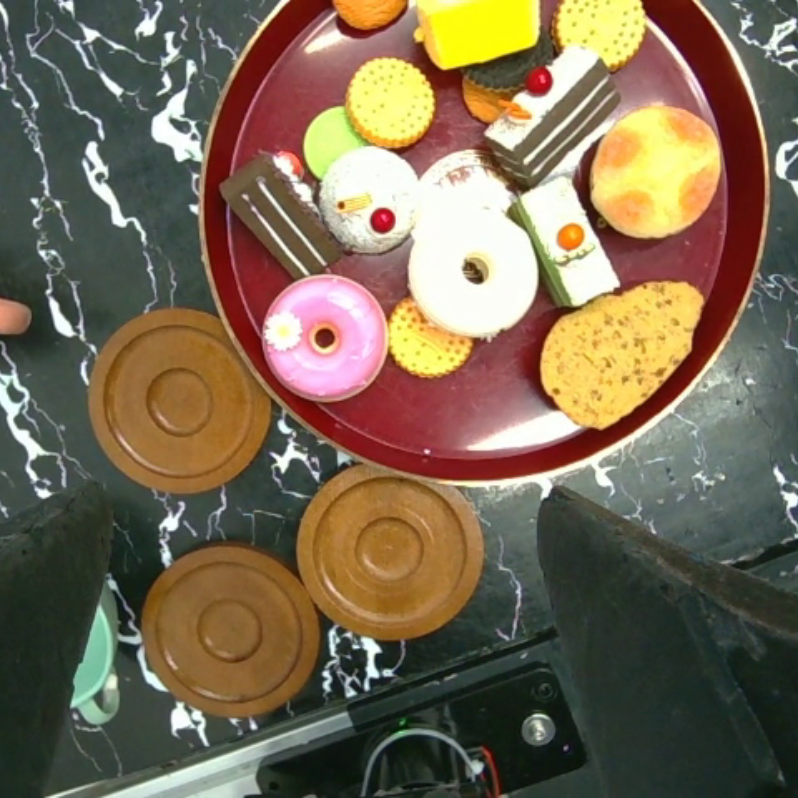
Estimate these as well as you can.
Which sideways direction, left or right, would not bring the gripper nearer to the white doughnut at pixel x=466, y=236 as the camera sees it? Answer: left
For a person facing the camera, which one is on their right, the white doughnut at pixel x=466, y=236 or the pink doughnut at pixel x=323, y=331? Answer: the pink doughnut
